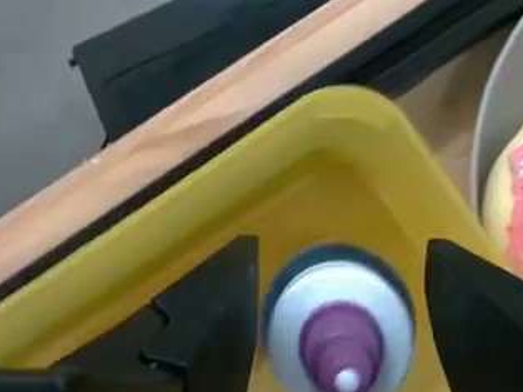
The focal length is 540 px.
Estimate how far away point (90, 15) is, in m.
1.09
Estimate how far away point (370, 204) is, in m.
0.19
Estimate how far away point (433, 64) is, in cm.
18.8
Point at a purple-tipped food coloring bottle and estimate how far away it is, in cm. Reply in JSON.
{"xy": [338, 331], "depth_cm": 9.0}
